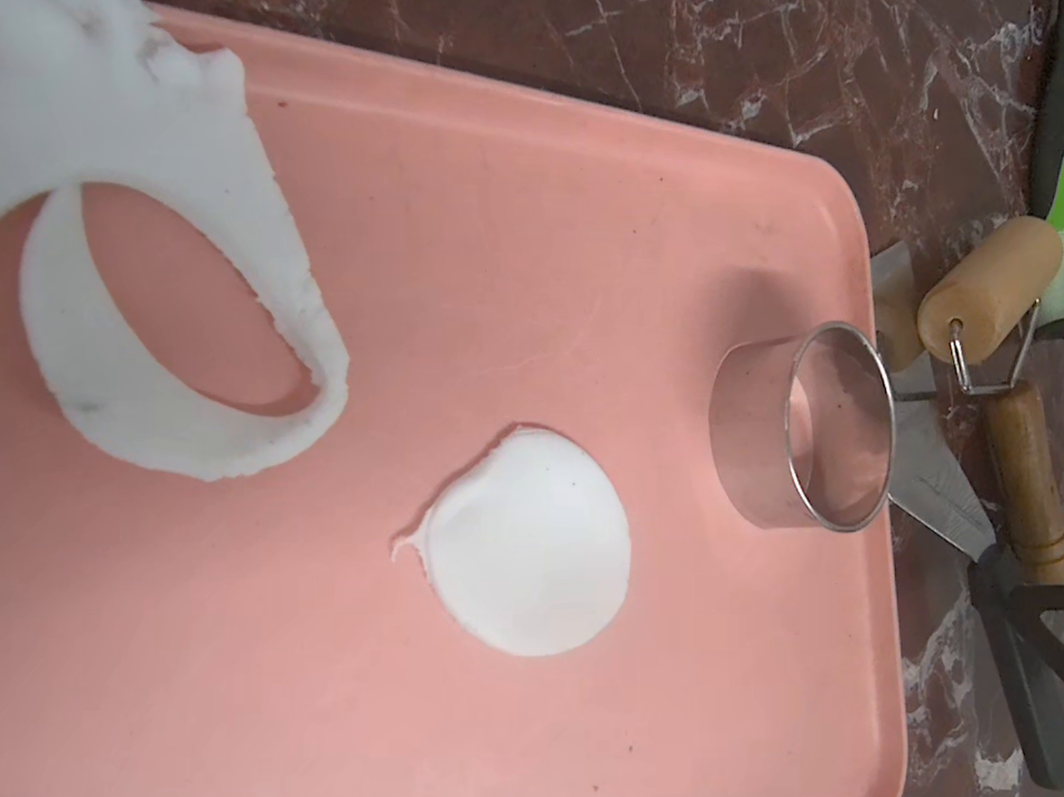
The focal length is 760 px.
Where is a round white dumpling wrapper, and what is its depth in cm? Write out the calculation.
Location: (520, 542)
Edges: (467, 472), (601, 628)
Apparent size = sqrt((601 - 467)^2 + (628 - 472)^2) = 206 px
Physical size ≈ 6.2 cm
Depth = focal length * physical size / apparent size = 760 * 6.2 / 206 = 22.9 cm
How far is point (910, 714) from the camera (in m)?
0.368
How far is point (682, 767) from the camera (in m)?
0.262
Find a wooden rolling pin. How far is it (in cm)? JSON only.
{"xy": [1013, 411], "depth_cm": 39.7}
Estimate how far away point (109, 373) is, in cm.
15.5
